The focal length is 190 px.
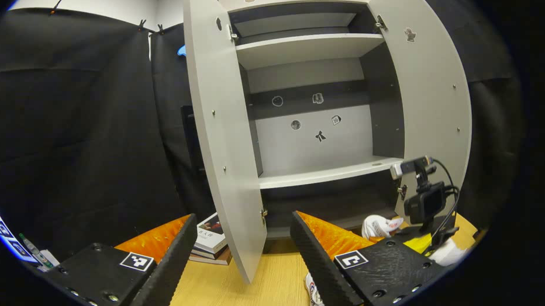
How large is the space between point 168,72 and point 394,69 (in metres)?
0.901

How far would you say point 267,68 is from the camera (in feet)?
2.000

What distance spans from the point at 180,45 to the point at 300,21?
57.1 centimetres

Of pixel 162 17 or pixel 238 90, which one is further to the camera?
pixel 162 17

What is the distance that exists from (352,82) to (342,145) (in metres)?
0.274

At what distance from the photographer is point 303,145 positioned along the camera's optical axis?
68.1cm

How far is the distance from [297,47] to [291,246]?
72.7 centimetres

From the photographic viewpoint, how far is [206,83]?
21.4 centimetres

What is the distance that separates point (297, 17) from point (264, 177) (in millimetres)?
606

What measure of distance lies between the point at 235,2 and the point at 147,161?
2.615 ft

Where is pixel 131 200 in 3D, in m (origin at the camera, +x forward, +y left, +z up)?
(0.613, 0.591, -0.252)

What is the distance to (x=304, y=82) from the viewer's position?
622 mm

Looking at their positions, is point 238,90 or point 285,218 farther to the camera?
point 285,218

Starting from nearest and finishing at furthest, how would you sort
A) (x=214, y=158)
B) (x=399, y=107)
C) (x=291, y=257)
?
(x=214, y=158)
(x=399, y=107)
(x=291, y=257)

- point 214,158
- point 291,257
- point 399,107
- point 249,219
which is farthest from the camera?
point 291,257

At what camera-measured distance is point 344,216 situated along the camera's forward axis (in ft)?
1.824

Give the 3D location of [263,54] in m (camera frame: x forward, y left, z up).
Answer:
(0.463, 0.018, 0.316)

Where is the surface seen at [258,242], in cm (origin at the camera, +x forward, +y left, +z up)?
(40.9, 2.6, -24.8)

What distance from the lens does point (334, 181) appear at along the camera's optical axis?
2.331 feet

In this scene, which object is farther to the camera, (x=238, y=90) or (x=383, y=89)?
(x=383, y=89)

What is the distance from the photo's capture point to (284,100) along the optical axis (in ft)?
2.097

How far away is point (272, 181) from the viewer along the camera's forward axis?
1.621 feet

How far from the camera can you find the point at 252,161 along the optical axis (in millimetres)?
434
